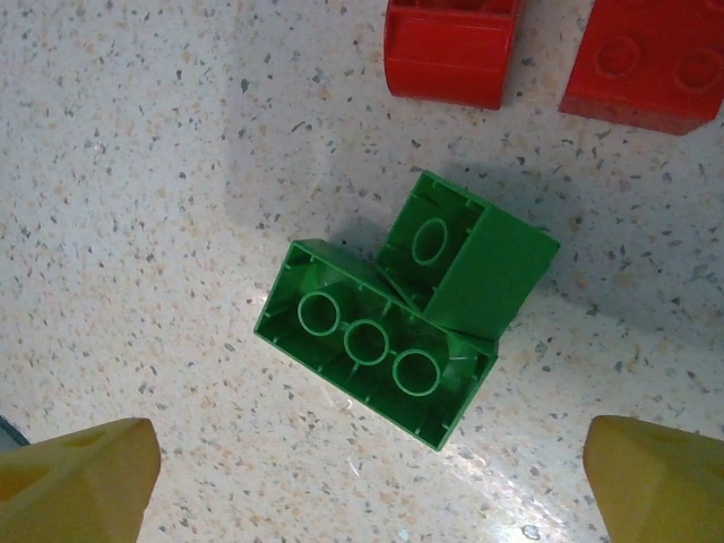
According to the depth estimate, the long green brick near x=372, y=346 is 12.7 cm from the camera.
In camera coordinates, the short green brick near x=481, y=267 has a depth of 10.6 cm.
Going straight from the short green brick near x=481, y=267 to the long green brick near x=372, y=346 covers 4.0 cm.
